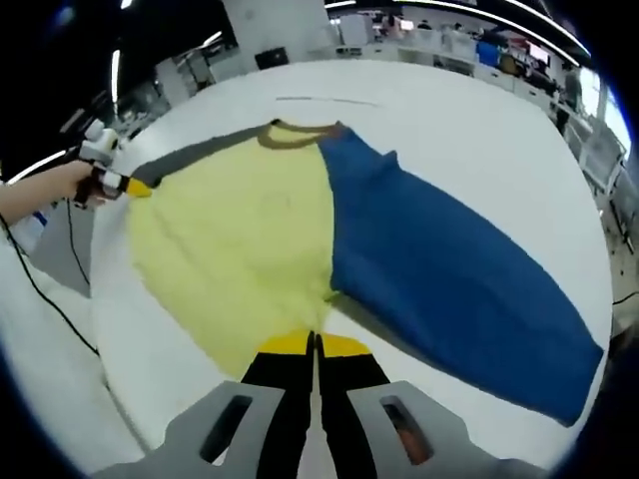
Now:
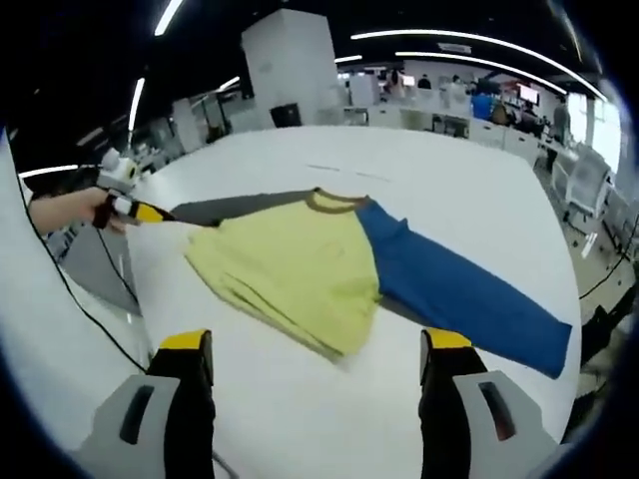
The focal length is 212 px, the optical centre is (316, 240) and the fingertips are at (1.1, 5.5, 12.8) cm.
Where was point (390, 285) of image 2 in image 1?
[351, 272]
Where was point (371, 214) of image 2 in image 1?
[342, 145]
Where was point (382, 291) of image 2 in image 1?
[336, 284]
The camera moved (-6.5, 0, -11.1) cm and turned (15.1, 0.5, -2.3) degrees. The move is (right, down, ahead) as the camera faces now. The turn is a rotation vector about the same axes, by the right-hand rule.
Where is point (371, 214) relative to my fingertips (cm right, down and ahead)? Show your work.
In image 1: (342, 145)
Lens distortion: small
Corrected for the turn = (342, 145) rotated by (-15.1, -0.5, 2.3) degrees = (341, 207)
Disparity in x = 341 - 371 = -30 px
Pixels from centre = 341 - 316 = 25 px
Depth = (focal length * move right - pixels from centre * move ahead) / disparity = (212 * (-6.5) - 25 * (-11.1)) / (-30) = (-1378 - (-277.5)) / (-30) = -1100.5 / (-30) = 36.7 cm
Right of the camera ~ 9.9 cm
Down from the camera ~ -4.7 cm
Offset = (right, down, depth) - fingertips = (9.9, -4.7, 36.7) - (1.1, 5.5, 12.8) = (8.8, -10.2, 23.9) cm
Between the fingers? no
